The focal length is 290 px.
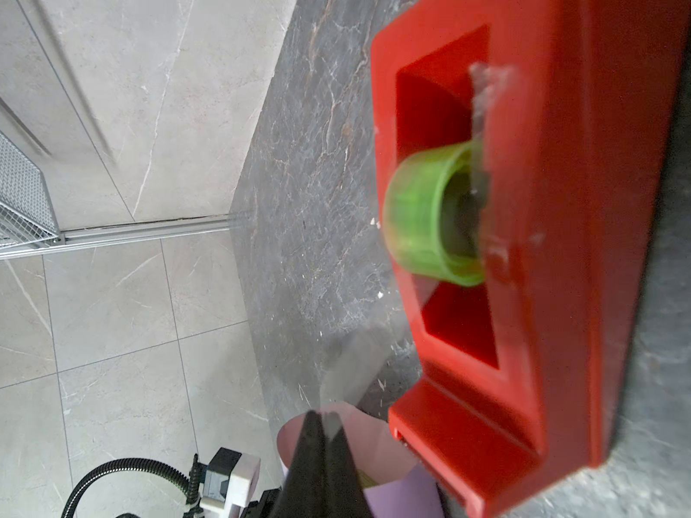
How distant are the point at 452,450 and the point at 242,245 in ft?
2.04

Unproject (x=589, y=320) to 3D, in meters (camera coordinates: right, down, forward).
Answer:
(0.070, 0.017, 0.089)

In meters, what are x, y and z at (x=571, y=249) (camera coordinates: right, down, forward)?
(0.056, -0.002, 0.077)

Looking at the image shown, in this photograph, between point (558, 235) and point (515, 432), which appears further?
point (515, 432)

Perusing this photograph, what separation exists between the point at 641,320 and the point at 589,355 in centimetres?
2.9

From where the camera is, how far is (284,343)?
483mm

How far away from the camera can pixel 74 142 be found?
0.39 metres

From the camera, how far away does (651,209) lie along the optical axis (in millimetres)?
93

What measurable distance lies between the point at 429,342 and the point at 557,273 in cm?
5.5

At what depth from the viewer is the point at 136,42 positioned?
29.1cm

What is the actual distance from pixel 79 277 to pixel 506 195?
3.002ft

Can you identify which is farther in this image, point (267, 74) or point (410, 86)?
point (267, 74)

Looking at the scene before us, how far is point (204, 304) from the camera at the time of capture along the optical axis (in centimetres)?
79.0

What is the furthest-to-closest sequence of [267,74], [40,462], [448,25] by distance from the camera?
1. [40,462]
2. [267,74]
3. [448,25]

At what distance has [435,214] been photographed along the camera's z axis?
0.08m

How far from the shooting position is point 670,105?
85mm

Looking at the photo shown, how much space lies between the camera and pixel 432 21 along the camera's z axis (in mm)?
77
